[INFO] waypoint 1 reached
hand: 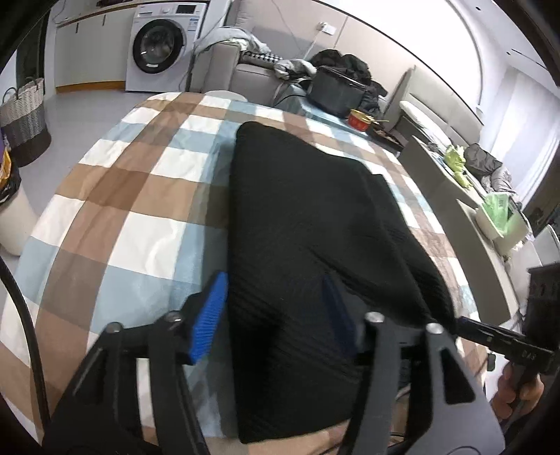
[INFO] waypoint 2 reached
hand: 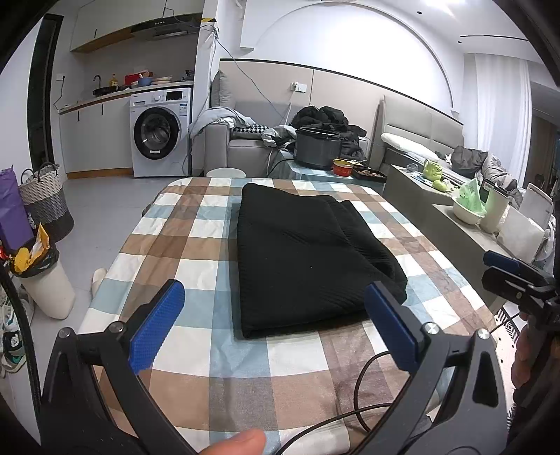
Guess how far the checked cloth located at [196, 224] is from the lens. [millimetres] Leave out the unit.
483

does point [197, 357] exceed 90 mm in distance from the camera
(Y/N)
Y

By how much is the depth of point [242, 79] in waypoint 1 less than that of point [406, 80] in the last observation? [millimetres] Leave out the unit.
971

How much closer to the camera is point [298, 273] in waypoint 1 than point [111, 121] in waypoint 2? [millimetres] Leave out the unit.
1572

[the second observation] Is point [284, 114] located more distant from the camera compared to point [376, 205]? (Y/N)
Y

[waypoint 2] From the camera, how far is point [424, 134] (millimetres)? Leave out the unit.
2774

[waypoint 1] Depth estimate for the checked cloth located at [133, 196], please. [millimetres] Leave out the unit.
219

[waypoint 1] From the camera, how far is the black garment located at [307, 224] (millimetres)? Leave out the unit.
223

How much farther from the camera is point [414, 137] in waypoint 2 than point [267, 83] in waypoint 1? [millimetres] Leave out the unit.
1316

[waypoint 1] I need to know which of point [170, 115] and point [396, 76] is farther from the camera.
point [396, 76]

